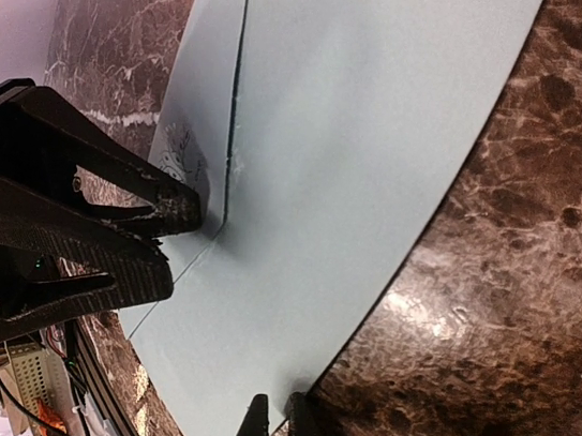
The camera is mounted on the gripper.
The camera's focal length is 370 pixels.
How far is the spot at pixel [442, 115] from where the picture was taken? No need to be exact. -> Its depth is about 6 centimetres.
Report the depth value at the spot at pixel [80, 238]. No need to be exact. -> 8 centimetres.
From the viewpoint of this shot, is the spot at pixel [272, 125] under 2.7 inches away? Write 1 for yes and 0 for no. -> 0
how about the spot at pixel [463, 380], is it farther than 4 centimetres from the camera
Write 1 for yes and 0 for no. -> 1
